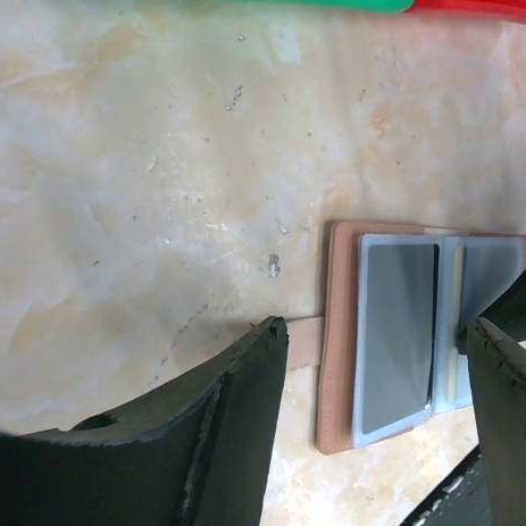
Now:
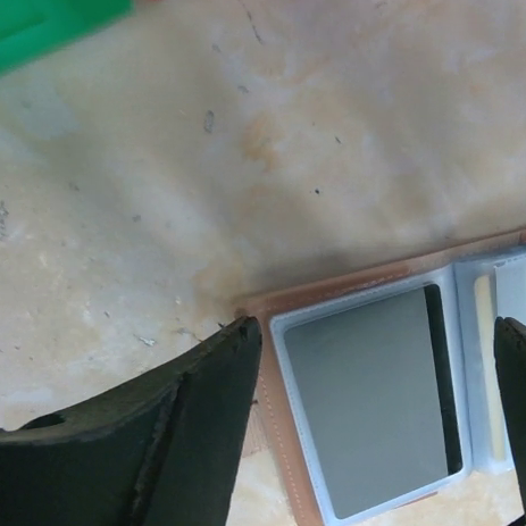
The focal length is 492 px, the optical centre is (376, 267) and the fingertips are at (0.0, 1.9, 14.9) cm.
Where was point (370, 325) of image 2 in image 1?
[408, 261]
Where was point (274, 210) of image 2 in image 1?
[376, 164]
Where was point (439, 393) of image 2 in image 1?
[430, 332]
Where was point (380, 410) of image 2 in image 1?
[401, 334]
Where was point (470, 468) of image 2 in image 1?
[432, 408]
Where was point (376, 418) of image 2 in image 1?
[399, 340]
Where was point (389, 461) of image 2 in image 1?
[400, 382]
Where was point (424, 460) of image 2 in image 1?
[418, 388]
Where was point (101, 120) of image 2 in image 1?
[313, 66]
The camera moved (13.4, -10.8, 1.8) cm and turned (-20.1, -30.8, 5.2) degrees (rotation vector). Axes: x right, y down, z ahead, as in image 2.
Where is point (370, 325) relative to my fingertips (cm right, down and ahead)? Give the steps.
Match in image 1: (408, 261)
Lens distortion: small
Without the rotation = (408, 261) rotated by (20.1, 30.8, -5.2) degrees = (723, 34)
Shift in x = 723 - 370 = 353 px
Pixels from centre = 723 - 376 = 347 px
Depth = (focal length * move right - pixels from centre * move ahead) / shift = (492 * 13.4 - 347 * 1.8) / 353 = (6592.8 - 624.6) / 353 = 5968.2 / 353 = 16.9 cm
Right of the camera = (x - centre x) * depth / focal length = (370 - 376) * 16.9 / 492 = -0.2 cm
Down from the camera = (y - centre y) * depth / focal length = (325 - 267) * 16.9 / 492 = 2.0 cm
From the fingertips = (right, down, depth) - fingertips = (-0.2, 2.0, 16.9) - (0.0, 1.9, 14.9) = (-0.2, 0.1, 2.0) cm
Between the fingers? maybe
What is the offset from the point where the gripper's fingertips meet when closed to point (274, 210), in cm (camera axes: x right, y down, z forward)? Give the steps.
Match in image 1: (376, 164)
Lens distortion: small
Without the rotation = (376, 164) rotated by (20.1, 30.8, -5.2) degrees = (675, -97)
Shift in x = 675 - 274 = 401 px
Pixels from centre = 675 - 376 = 299 px
Depth = (focal length * move right - pixels from centre * move ahead) / shift = (492 * 13.4 - 299 * 1.8) / 401 = (6592.8 - 538.2) / 401 = 6054.6 / 401 = 15.1 cm
Right of the camera = (x - centre x) * depth / focal length = (274 - 376) * 15.1 / 492 = -3.1 cm
Down from the camera = (y - centre y) * depth / focal length = (210 - 267) * 15.1 / 492 = -1.7 cm
From the fingertips = (right, down, depth) - fingertips = (-3.1, -1.7, 15.1) - (0.0, 1.9, 14.9) = (-3.1, -3.6, 0.2) cm
Between the fingers? no
